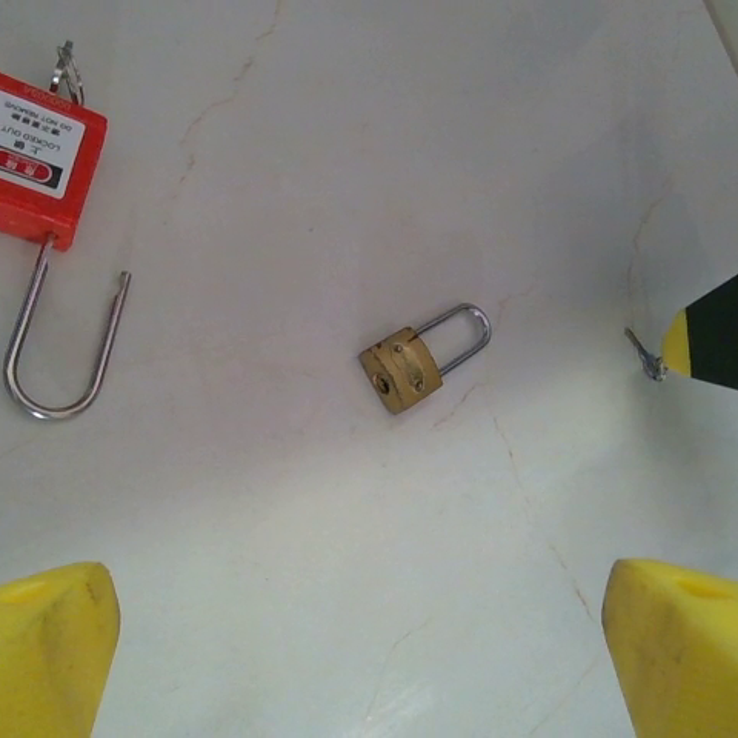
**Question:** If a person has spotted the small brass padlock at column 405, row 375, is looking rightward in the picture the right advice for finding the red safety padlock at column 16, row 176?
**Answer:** no

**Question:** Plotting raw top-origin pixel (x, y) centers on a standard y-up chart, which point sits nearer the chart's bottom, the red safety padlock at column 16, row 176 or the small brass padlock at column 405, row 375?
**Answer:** the red safety padlock

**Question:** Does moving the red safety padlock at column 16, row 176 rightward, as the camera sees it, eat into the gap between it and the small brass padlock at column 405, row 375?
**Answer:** yes

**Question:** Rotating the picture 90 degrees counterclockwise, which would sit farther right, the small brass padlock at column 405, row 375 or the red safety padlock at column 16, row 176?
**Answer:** the small brass padlock

